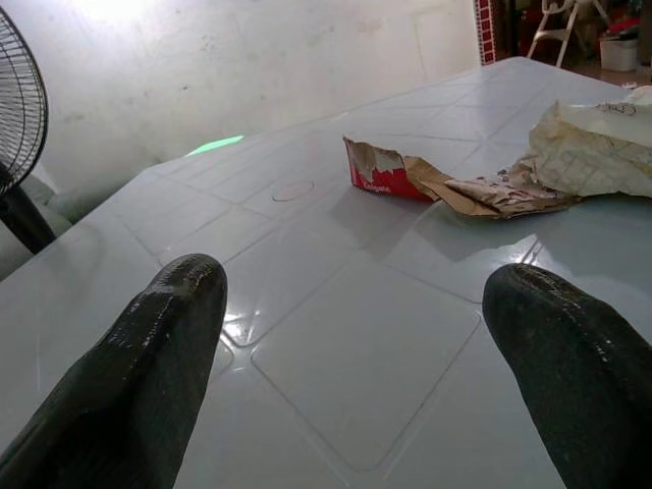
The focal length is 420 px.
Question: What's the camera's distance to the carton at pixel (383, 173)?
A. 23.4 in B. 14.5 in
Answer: B.

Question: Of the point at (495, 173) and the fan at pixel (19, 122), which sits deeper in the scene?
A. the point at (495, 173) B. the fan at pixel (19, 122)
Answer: B.

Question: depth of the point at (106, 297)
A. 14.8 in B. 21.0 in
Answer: A.

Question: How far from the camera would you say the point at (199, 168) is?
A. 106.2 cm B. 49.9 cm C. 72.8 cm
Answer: C.

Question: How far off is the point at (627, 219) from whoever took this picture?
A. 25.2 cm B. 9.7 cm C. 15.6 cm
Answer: A.

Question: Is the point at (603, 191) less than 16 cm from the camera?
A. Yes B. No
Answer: B.

